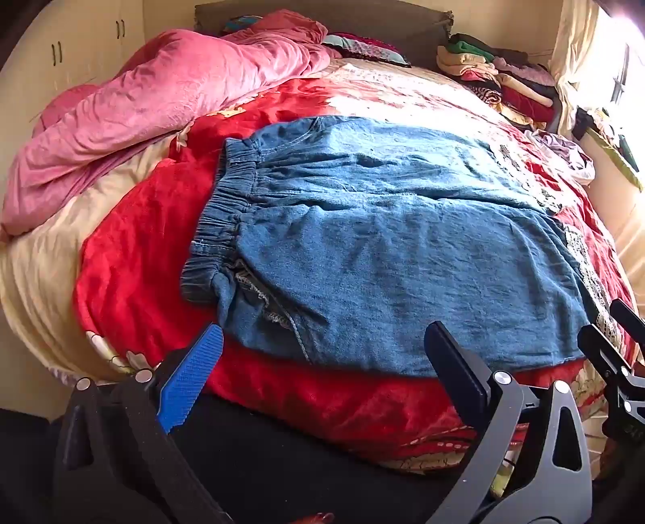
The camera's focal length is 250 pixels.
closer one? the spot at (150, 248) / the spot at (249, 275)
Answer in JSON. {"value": "spot at (249, 275)"}
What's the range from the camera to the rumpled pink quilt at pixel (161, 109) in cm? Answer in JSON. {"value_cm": 29.2}
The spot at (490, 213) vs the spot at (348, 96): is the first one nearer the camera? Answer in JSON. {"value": true}
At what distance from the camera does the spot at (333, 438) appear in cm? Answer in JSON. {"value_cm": 15.0}
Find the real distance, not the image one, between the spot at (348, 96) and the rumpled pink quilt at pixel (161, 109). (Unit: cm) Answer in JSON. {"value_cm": 36.4}
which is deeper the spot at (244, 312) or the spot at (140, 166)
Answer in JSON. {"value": "spot at (140, 166)"}
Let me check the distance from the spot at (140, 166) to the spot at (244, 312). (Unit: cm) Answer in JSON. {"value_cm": 33.6}
